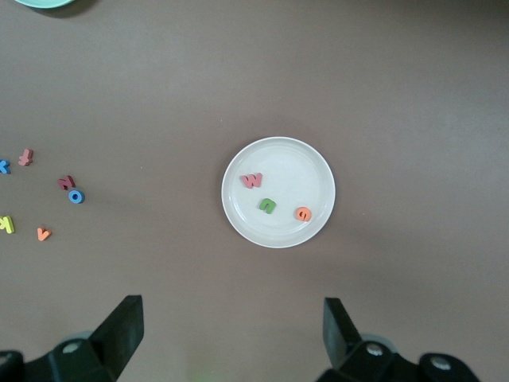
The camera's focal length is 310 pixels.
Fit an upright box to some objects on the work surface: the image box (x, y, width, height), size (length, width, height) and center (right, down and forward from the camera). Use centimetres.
white plate: [221, 137, 115, 111], [19.4, 19.3, 1.8], [4.1, 0.4, 55.1] cm

